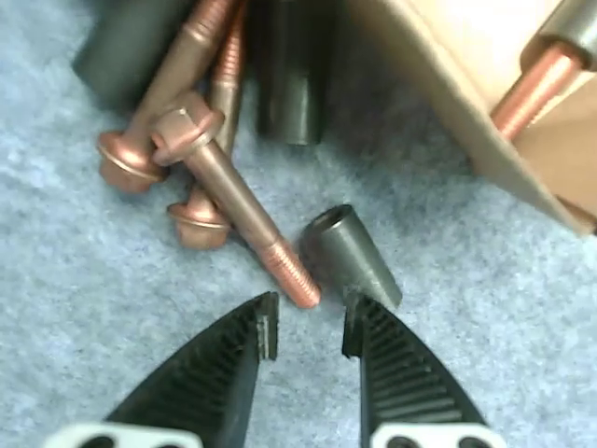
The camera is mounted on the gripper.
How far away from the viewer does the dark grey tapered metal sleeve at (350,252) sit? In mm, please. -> 124
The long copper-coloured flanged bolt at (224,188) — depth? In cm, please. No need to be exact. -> 11
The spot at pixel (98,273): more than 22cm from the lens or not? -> No
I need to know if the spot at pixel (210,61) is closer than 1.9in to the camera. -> No
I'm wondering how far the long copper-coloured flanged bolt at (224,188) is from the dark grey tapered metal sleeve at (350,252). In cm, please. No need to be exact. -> 4
